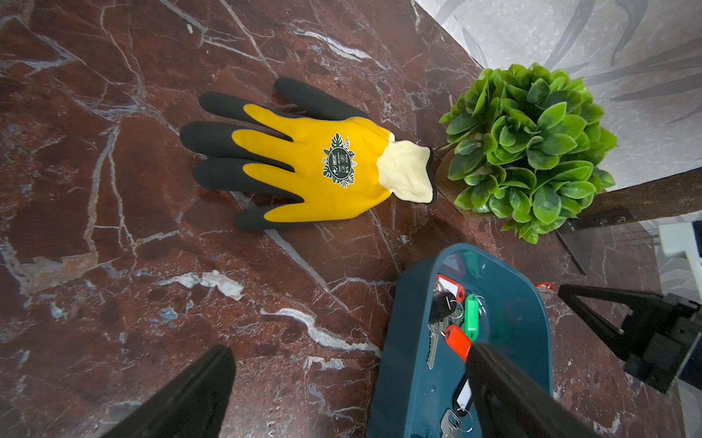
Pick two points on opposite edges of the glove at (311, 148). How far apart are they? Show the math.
Actual size ≈ 18.0 cm
Endpoints: (198, 164), (394, 137)
Size in pixels = sqrt((394 - 198)^2 + (164 - 137)^2) = 198 px
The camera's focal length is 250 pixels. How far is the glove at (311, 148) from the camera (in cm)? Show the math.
Depth = focal length * actual size / size in pixels = 250 * 18.0 / 198 = 22.7 cm
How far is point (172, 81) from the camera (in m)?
0.20
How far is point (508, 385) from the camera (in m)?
0.07
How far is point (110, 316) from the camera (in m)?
0.16
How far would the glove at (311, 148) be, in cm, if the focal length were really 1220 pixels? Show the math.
Depth = focal length * actual size / size in pixels = 1220 * 18.0 / 198 = 110.9 cm
